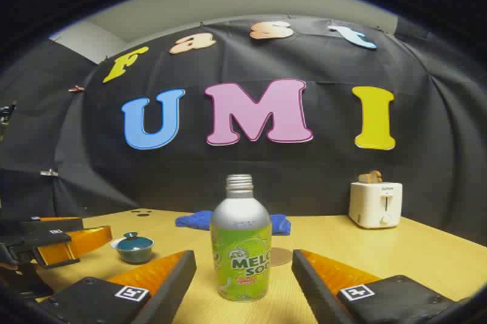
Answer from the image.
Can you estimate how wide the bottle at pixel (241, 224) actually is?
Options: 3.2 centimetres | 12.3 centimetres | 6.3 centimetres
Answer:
6.3 centimetres
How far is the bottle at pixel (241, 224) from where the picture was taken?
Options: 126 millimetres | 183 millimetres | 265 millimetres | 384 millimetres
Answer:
183 millimetres
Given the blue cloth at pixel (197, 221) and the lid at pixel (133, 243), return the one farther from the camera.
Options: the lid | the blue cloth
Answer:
the blue cloth
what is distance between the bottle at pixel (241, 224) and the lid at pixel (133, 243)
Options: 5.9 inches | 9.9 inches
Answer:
9.9 inches
